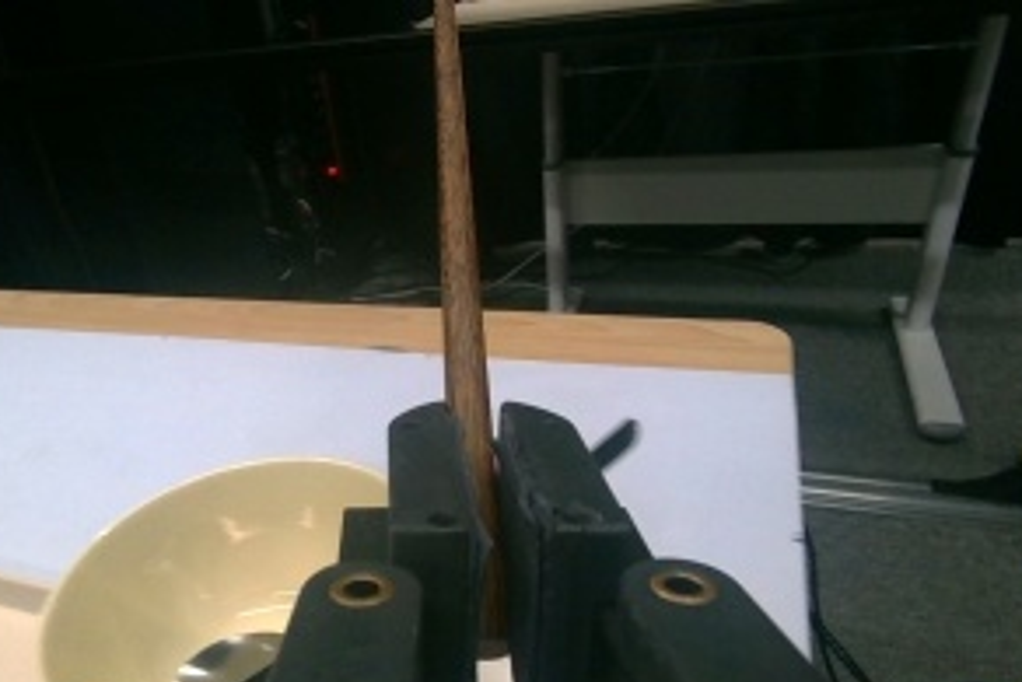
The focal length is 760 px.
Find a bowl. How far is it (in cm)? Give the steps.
Pixel: (183, 578)
Endpoints: (167, 495), (241, 634)
Span in the image = sqrt((241 - 167)**2 + (634 - 495)**2) = 157 px
Physical span ~ 5.8 cm
Depth = focal length * physical span / span in the image = 760 * 5.8 / 157 = 28.1 cm
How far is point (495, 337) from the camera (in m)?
0.506
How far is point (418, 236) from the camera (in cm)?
202.6
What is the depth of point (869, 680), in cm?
98.2
